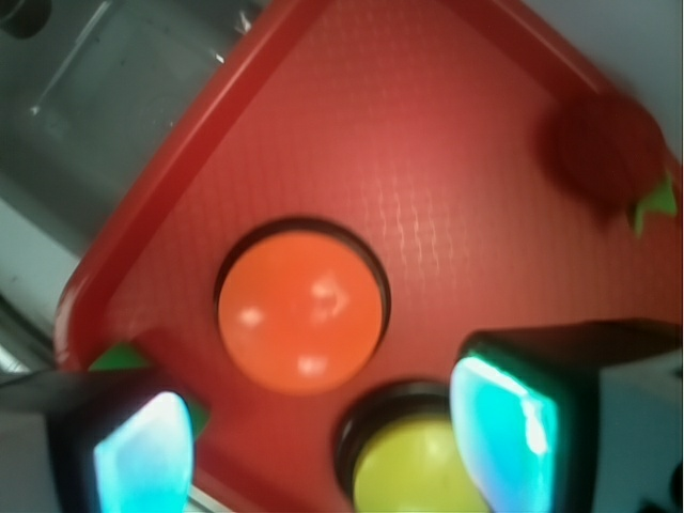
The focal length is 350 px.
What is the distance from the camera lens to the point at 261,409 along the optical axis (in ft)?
0.62

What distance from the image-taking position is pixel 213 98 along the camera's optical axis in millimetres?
166

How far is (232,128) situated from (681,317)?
286mm

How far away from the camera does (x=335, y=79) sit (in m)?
0.18

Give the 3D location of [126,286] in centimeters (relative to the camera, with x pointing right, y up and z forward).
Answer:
(-10.5, -1.3, 18.4)

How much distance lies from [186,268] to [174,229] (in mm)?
21

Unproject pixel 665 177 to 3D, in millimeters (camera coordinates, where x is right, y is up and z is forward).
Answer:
(167, 41, 156)

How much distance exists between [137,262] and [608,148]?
24.0 cm

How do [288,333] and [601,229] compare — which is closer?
[288,333]

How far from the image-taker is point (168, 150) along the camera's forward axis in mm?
167

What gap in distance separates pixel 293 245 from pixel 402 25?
132 millimetres

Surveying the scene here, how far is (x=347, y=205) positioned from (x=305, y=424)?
121 millimetres

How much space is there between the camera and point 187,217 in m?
0.18

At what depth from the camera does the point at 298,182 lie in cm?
18.2

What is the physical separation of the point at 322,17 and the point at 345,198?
0.10 m

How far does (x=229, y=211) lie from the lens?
18.2 cm

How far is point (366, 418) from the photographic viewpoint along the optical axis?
0.582 ft

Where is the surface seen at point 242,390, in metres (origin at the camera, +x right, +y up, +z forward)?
(-0.045, -0.070, 0.189)

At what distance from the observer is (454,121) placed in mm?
181

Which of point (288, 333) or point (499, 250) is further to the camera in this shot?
point (499, 250)
